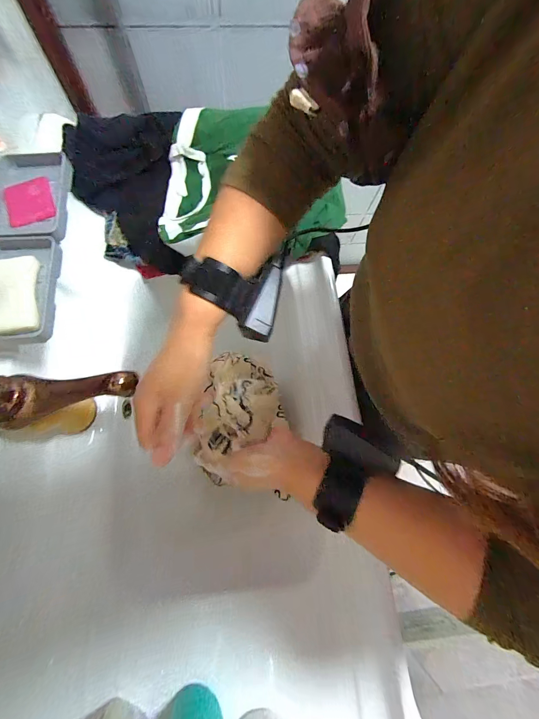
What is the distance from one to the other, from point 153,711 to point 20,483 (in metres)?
0.312

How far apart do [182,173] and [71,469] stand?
20.75 inches

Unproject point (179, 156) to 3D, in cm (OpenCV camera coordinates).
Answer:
(-17.0, -38.0, 54.2)

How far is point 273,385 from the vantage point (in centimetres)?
41.7

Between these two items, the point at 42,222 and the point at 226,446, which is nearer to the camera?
the point at 226,446

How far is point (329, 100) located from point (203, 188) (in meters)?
0.408

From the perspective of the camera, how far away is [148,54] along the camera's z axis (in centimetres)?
56.3

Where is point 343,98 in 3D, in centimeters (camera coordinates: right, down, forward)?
(5.0, -18.1, 20.2)

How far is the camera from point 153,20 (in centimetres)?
48.9

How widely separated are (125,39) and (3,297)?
562mm

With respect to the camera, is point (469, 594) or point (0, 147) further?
point (469, 594)

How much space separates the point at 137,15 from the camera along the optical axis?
0.481 m

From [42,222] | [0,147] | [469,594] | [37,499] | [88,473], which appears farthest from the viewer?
[88,473]

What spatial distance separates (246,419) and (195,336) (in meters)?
0.122

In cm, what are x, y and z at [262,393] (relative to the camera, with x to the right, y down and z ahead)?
(-1.0, 3.8, 37.9)

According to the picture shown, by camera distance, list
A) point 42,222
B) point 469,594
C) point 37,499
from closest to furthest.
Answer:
point 469,594 < point 42,222 < point 37,499

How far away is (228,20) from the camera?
50.2 centimetres

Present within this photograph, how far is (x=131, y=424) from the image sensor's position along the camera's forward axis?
19.79 inches

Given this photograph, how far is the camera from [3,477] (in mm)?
400

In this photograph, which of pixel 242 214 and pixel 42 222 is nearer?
pixel 242 214

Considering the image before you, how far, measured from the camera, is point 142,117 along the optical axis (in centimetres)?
50.8

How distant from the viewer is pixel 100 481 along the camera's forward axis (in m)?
0.468

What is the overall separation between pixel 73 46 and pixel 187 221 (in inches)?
15.96
